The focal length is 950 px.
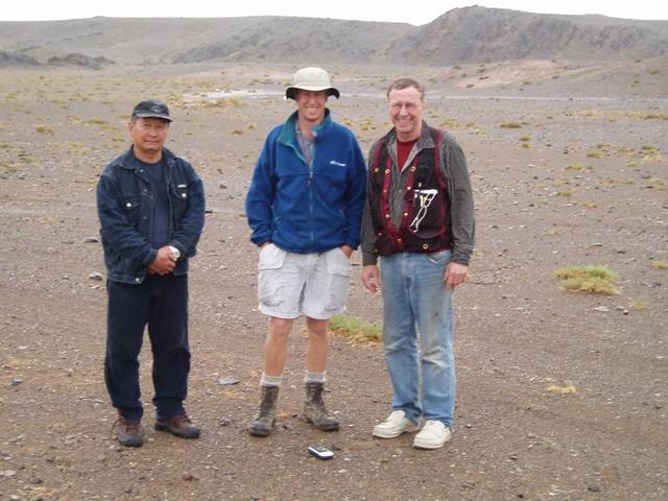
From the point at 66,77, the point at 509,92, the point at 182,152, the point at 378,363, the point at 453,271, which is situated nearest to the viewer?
the point at 453,271

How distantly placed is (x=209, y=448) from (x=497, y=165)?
15.2 m

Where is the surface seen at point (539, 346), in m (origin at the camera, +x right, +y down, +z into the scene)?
(1.65, 0.77, 7.62)

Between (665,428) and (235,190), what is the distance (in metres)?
11.6

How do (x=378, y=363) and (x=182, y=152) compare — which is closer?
(x=378, y=363)

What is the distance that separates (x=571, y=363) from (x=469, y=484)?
2609mm

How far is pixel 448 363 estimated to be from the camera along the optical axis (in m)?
5.22

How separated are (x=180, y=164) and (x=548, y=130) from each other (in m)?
22.8

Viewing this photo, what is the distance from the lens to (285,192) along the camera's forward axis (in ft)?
17.0

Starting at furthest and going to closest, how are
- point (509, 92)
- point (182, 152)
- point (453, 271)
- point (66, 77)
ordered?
point (66, 77)
point (509, 92)
point (182, 152)
point (453, 271)

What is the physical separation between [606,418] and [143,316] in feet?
9.63

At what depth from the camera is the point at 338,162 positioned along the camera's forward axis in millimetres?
5172

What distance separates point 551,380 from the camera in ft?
21.9

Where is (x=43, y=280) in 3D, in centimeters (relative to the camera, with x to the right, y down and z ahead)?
(-288, 29, 937)

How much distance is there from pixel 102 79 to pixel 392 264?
67.3 metres

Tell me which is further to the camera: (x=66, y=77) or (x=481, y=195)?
(x=66, y=77)

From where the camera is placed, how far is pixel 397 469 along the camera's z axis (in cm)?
495

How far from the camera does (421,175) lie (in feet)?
16.4

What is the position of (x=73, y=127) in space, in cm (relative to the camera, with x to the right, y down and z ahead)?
(-737, -347, 2678)

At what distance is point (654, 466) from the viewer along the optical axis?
5105 mm

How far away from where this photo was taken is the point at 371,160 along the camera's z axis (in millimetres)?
5168

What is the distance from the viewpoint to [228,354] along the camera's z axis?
7.09 metres

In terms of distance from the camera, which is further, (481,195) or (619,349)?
(481,195)
